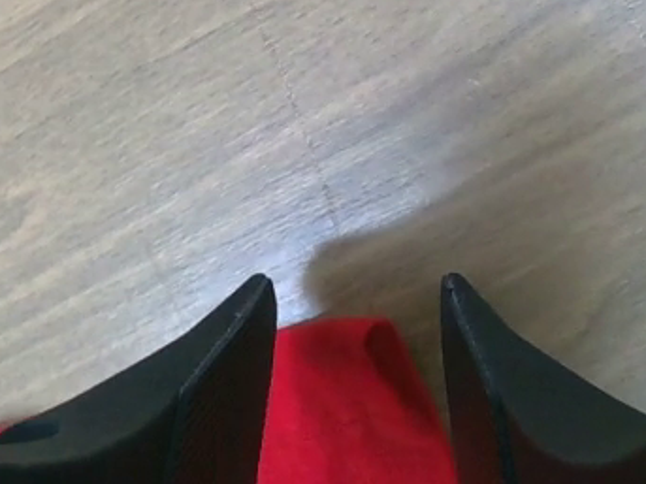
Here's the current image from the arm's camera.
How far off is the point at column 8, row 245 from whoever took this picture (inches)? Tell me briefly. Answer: From the viewpoint of this photo, the point at column 8, row 245 is 7.6 in away.
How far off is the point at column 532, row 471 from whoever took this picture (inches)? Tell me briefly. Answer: From the viewpoint of this photo, the point at column 532, row 471 is 2.4 in away.
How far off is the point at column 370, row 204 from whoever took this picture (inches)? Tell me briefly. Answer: From the viewpoint of this photo, the point at column 370, row 204 is 6.1 in away.
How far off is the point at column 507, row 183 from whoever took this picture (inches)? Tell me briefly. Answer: From the viewpoint of this photo, the point at column 507, row 183 is 5.7 in away.
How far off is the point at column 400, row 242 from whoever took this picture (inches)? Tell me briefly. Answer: From the viewpoint of this photo, the point at column 400, row 242 is 6.1 in away.
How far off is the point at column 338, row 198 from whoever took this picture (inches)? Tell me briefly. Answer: From the viewpoint of this photo, the point at column 338, row 198 is 6.2 in away.
